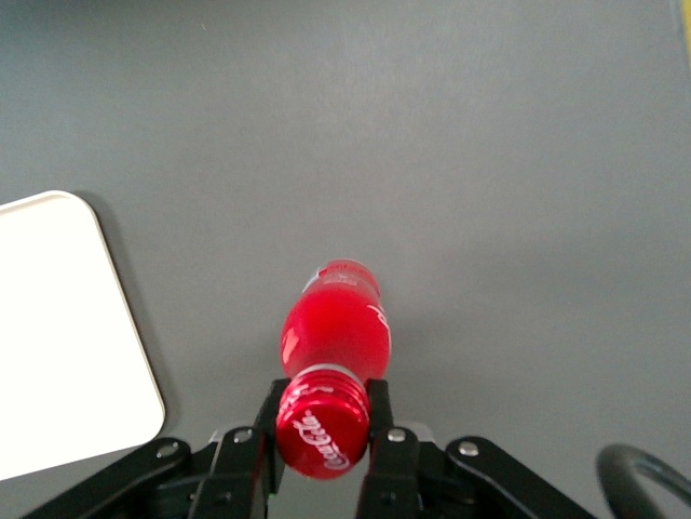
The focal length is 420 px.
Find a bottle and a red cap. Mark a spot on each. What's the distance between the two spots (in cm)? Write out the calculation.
Bottle: pixel (335, 335), depth ≈ 15.9 cm
Red cap: pixel (322, 422), depth ≈ 11.3 cm
Gap in the image plane ≈ 1.6 cm
Depth gap = 15.9 − 11.3 = 4.6 cm
Straight-line distance = √(gap in the image plane² + depth gap²) = √(1.6² + 4.6²) = 4.9 cm
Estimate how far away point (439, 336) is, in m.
0.412
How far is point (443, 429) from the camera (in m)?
0.424
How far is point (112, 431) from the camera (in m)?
0.434
